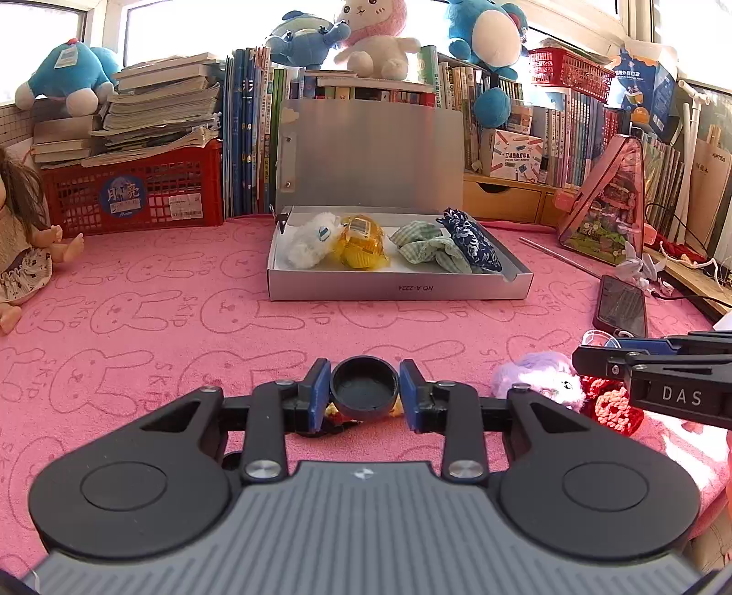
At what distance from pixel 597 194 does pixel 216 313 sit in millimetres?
615

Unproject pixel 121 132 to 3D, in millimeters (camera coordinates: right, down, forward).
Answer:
(-366, -233, 377)

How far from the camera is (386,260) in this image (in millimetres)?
387

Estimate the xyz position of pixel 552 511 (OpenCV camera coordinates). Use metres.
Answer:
(0.033, 0.039, 0.043)

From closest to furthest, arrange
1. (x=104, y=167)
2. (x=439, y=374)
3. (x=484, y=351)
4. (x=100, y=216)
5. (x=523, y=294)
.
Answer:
1. (x=439, y=374)
2. (x=484, y=351)
3. (x=523, y=294)
4. (x=104, y=167)
5. (x=100, y=216)

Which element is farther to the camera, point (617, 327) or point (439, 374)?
point (617, 327)

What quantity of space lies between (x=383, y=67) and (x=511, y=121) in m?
0.268

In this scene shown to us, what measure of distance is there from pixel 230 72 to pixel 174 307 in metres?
0.379

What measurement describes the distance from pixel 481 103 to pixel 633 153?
0.300 meters

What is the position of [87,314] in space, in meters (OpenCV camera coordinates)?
(-0.304, 0.029, 0.281)

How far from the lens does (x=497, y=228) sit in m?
0.612

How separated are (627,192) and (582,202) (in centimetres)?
9.6

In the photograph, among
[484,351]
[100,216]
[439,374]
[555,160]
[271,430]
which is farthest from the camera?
[555,160]

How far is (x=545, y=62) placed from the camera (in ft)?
1.829

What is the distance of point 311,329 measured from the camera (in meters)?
0.305

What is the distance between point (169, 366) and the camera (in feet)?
0.795

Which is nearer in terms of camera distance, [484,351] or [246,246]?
[484,351]

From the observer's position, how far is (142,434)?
0.204ft

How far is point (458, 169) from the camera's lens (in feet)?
1.818

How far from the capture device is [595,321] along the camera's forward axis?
33.9 centimetres

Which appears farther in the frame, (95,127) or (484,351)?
(95,127)

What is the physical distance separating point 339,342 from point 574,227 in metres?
0.498

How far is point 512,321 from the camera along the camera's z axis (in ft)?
1.124
